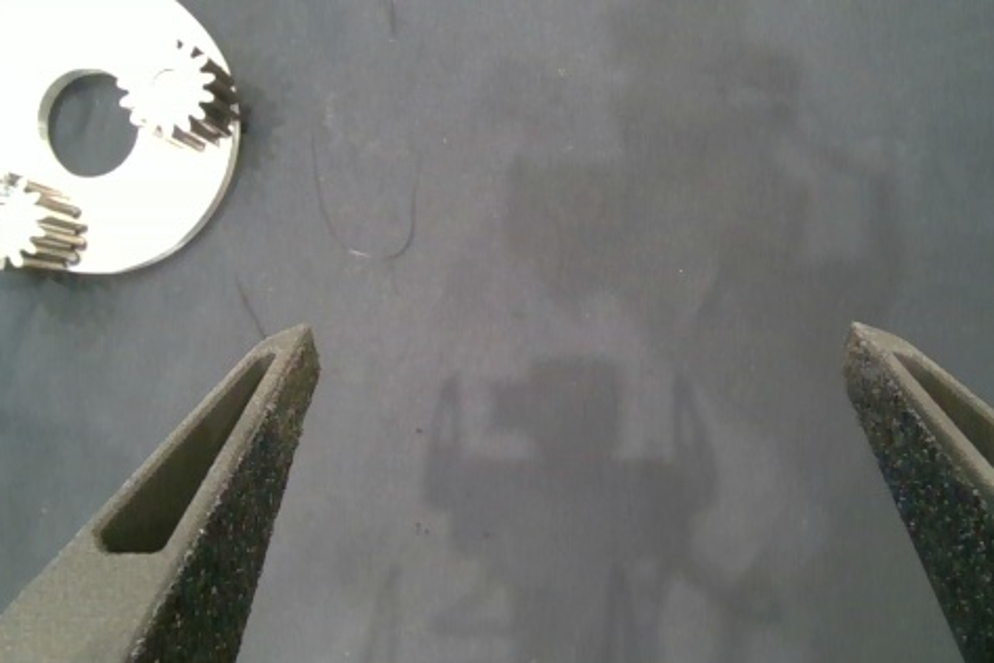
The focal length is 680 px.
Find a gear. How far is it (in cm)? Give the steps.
Location: (19, 229)
Edge pixels: (16, 267), (19, 177)
Span in pixels = sqrt((19 - 16)^2 + (267 - 177)^2) = 90 px
Physical span: about 3.9 cm
Depth = focal length * physical span / span in pixels = 680 * 3.9 / 90 = 29.5 cm
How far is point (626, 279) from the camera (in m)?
0.311
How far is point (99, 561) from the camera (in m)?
0.075
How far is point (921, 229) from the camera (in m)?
0.303
